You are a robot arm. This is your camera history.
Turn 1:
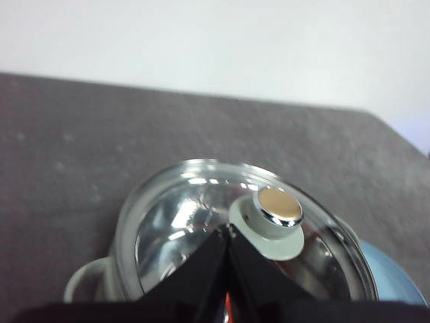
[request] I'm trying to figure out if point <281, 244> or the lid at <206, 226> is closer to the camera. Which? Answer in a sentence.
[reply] I'd say point <281, 244>.
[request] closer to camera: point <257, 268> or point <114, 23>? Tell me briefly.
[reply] point <257, 268>
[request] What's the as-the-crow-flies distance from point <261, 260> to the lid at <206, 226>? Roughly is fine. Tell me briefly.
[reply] Estimated: 27 centimeters.
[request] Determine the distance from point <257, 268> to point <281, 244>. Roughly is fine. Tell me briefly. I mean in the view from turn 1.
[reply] Roughly 18 centimeters.
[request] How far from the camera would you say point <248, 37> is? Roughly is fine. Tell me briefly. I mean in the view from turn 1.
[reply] About 79 centimeters from the camera.
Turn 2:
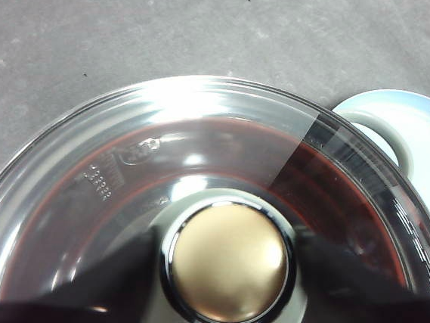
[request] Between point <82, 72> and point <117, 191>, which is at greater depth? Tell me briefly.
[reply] Point <82, 72>.
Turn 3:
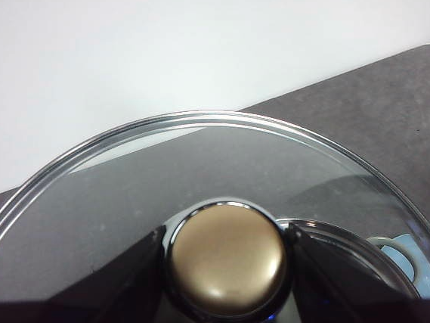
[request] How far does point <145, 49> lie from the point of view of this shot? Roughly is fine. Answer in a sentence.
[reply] Point <145, 49> sits about 68 centimeters away.
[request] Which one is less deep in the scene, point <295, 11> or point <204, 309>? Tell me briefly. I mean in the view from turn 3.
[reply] Point <204, 309>, by the look of it.
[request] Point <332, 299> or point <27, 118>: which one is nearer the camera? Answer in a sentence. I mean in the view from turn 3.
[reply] That's point <332, 299>.
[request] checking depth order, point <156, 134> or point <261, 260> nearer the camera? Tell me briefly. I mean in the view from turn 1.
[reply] Point <261, 260>, by the look of it.
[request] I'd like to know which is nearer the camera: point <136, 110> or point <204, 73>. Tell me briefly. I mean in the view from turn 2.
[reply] Closer: point <136, 110>
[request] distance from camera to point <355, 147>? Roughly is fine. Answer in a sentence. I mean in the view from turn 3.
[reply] It's about 71 centimeters away.
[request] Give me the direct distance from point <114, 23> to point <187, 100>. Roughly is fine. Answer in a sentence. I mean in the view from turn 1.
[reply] It's about 22 centimeters.
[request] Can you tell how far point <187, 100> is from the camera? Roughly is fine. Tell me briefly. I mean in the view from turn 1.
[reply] Looks like 80 centimeters.
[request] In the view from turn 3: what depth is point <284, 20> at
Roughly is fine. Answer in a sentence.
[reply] It's 77 centimeters away.
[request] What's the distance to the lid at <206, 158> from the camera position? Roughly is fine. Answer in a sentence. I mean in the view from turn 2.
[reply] It's about 21 centimeters away.
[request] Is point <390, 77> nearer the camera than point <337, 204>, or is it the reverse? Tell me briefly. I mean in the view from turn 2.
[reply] Point <337, 204>, I think.
